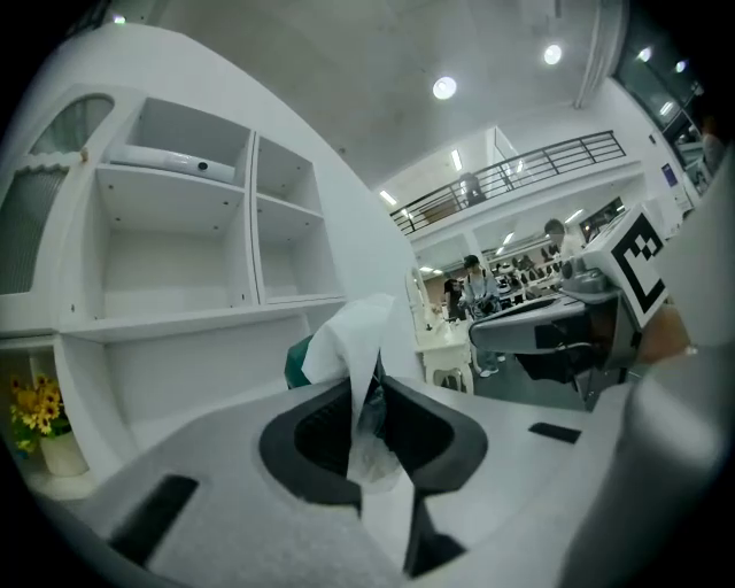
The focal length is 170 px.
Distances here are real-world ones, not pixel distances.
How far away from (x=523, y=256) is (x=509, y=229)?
0.810 meters

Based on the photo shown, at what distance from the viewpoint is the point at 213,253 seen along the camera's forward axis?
45.6 cm

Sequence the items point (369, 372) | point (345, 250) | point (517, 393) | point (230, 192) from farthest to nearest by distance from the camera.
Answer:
point (517, 393) → point (345, 250) → point (230, 192) → point (369, 372)

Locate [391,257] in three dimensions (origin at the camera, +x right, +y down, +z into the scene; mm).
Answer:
(236, -356, 1696)

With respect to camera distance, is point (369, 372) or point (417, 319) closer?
point (369, 372)

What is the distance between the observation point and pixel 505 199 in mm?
2914

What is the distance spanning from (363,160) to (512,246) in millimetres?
4315

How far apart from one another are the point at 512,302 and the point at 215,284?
4.746 meters

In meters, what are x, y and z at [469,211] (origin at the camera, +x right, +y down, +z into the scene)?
(2.298, -1.847, 3.382)

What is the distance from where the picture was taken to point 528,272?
3.148 meters

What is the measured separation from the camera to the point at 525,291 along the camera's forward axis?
10.117 ft

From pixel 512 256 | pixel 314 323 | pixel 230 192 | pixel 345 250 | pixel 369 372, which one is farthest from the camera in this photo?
pixel 512 256

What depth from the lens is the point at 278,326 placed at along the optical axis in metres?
0.597

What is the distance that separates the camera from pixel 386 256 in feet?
5.280

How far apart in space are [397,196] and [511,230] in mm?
3181

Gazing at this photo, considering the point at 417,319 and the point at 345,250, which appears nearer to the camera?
the point at 345,250

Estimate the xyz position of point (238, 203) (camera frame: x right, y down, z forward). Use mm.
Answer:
(-357, -249, 384)

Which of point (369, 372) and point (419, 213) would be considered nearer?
point (369, 372)

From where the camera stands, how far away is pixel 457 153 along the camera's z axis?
10.929 ft

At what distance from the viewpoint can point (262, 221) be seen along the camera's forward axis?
497mm

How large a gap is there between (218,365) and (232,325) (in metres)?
0.127

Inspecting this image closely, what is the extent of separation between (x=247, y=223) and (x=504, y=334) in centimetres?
51.4

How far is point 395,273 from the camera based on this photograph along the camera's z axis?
1.661 metres
